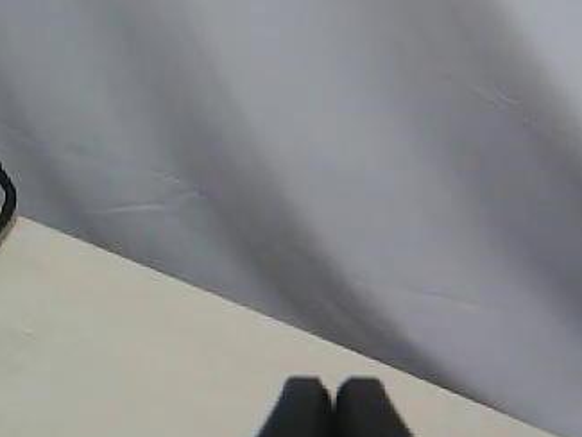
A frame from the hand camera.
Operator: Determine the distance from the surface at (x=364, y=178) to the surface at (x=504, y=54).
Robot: Roughly 0.181 m
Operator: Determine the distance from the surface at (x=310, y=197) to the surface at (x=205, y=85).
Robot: Roughly 0.150 m
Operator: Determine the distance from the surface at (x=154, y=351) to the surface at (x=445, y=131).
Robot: Roughly 0.368 m
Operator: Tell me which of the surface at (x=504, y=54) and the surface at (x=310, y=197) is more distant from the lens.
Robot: The surface at (x=310, y=197)
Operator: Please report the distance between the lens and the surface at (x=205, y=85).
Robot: Roughly 0.842 m
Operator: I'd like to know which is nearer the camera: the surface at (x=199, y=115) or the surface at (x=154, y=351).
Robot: The surface at (x=154, y=351)
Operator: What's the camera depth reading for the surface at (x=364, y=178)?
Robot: Roughly 0.845 m
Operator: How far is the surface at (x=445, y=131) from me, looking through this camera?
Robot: Roughly 0.798 m
